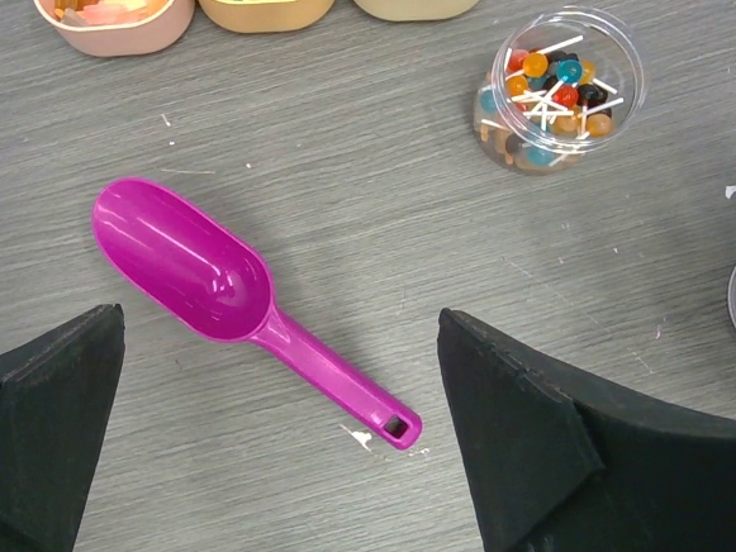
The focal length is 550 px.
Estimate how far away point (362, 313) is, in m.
0.35
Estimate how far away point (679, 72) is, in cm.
35.7
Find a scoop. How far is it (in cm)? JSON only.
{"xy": [175, 253], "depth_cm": 32.4}
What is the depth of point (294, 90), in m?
0.38
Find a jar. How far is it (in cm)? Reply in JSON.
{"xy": [566, 77], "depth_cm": 32.6}
